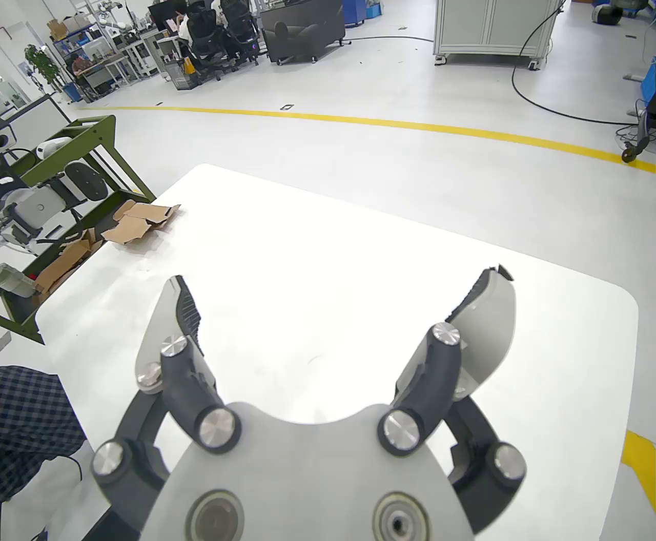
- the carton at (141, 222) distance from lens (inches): 23.1
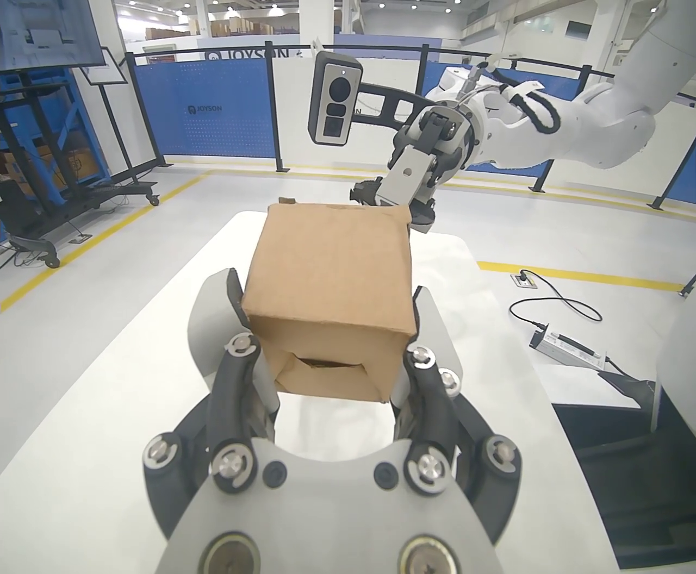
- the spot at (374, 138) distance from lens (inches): 105.4
